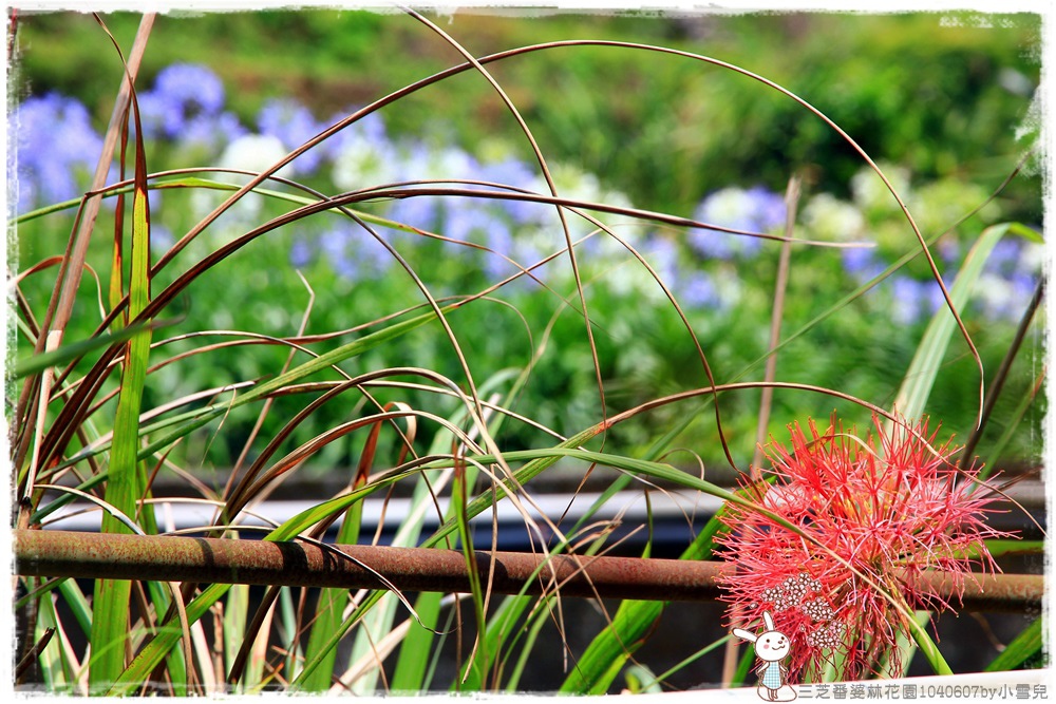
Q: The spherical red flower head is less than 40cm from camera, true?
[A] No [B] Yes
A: A
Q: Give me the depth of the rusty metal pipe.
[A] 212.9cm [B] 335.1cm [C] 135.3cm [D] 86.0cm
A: D
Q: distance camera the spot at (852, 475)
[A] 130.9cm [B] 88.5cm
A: B
